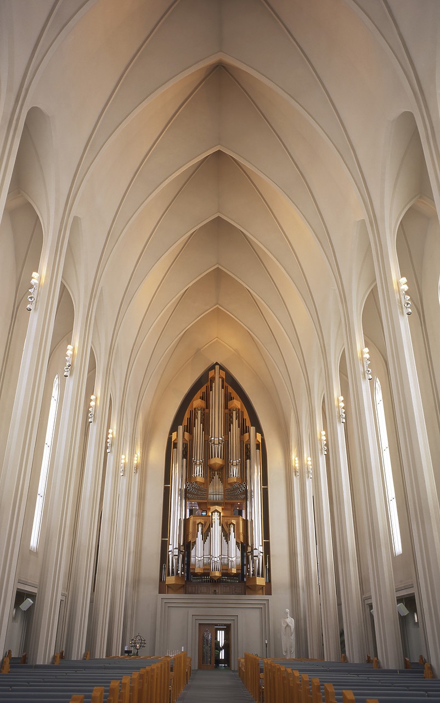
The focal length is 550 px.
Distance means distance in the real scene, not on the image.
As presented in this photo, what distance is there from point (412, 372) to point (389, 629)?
525 cm

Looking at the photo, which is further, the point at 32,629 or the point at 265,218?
the point at 265,218

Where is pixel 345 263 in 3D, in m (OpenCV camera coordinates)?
(3.35, -2.34, 14.70)

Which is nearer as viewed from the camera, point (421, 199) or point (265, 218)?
point (421, 199)

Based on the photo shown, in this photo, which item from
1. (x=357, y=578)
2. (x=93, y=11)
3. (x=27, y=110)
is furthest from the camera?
(x=357, y=578)

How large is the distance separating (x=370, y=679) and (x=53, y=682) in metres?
3.93

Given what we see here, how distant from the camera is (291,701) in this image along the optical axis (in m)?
5.77

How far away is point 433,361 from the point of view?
14477 millimetres

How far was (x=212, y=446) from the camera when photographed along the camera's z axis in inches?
952

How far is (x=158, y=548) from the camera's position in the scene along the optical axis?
2331 cm

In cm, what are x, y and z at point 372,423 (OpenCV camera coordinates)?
(363, 171, 1316)

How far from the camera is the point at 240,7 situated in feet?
42.9

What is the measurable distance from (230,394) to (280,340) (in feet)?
15.4

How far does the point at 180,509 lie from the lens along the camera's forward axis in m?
23.1

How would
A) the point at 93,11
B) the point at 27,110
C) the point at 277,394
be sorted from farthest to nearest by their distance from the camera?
the point at 277,394
the point at 93,11
the point at 27,110

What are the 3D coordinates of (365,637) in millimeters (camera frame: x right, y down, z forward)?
(3586, 7058, 13648)

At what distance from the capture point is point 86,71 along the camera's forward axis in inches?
462

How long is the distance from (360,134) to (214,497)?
16.1 m

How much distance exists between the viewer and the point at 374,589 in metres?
11.7

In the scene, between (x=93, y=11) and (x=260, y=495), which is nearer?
(x=93, y=11)

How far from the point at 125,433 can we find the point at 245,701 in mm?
12634

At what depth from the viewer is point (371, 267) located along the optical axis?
1462cm

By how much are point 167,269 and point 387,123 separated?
10723mm
